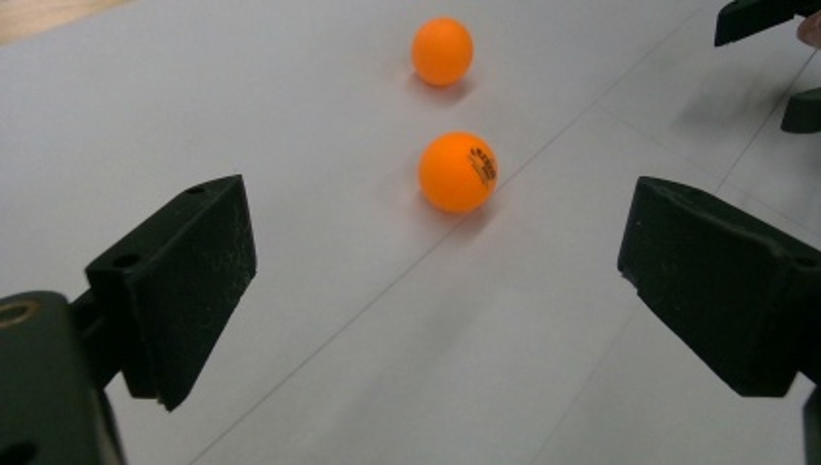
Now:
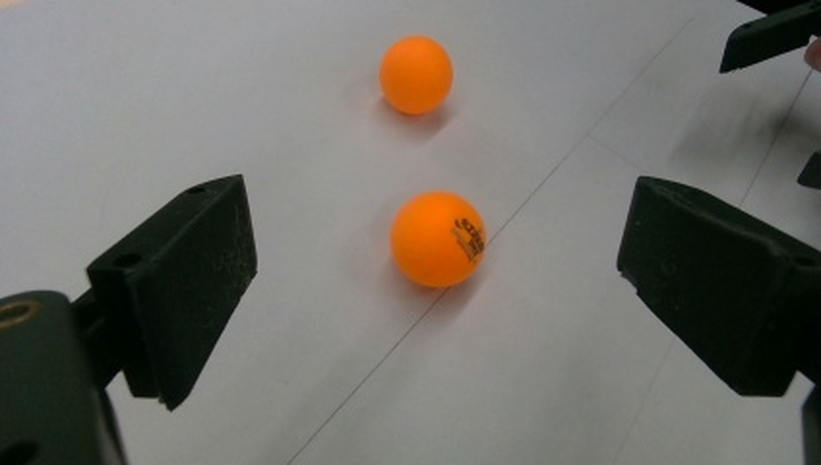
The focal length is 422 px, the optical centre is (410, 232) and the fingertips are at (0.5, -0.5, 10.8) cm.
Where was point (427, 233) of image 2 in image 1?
[447, 161]
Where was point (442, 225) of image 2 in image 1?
[460, 154]
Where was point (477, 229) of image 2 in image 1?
[489, 158]
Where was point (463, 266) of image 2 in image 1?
[477, 188]
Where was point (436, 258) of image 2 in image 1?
[454, 180]
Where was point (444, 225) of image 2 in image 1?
[461, 153]
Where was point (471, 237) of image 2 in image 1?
[484, 163]
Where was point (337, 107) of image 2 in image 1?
[375, 81]
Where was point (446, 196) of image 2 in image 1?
[463, 134]
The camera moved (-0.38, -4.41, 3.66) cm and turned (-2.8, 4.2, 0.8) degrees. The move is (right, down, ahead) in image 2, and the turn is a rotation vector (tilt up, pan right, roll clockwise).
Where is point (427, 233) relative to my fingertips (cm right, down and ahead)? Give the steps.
In image 1: (447, 161)
Lens distortion: small
Corrected for the turn = (447, 161) rotated by (2.8, -4.2, -0.8) degrees = (415, 140)
Parallax in y = 140 - 233 = -93 px
Pixels from centre = 140 - 232 = -92 px
Depth = (focal length × move down - pixels from centre × move ahead) / parallax = (422 × (-4.41) - (-92) × 3.66) / (-93) = (-1861.02 - (-336.72)) / (-93) = -1524.3 / (-93) = 16.4 cm
Right of the camera = (x - centre x) × depth / focal length = (427 - 410) × 16.4 / 422 = 0.7 cm
Down from the camera = (y - centre y) × depth / focal length = (233 - 232) × 16.4 / 422 = 0.0 cm
From the fingertips = (right, down, depth) - fingertips = (0.7, 0.0, 16.4) - (0.5, -0.5, 10.8) = (0.2, 0.5, 5.6) cm
If I closed now, would that point be between the fingertips? no
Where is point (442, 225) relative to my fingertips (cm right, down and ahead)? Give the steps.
In image 1: (460, 154)
Lens distortion: small
Corrected for the turn = (460, 154) rotated by (2.8, -4.2, -0.8) degrees = (428, 133)
Parallax in y = 133 - 225 = -92 px
Pixels from centre = 133 - 232 = -99 px
Depth = (focal length × move down - pixels from centre × move ahead) / parallax = (422 × (-4.41) - (-99) × 3.66) / (-92) = (-1861.02 - (-362.34)) / (-92) = -1498.68 / (-92) = 16.3 cm
Right of the camera = (x - centre x) × depth / focal length = (442 - 410) × 16.3 / 422 = 1.2 cm
Down from the camera = (y - centre y) × depth / focal length = (225 - 232) × 16.3 / 422 = -0.3 cm
From the fingertips = (right, down, depth) - fingertips = (1.2, -0.3, 16.3) - (0.5, -0.5, 10.8) = (0.7, 0.2, 5.5) cm
If I closed now, would that point be between the fingertips? no
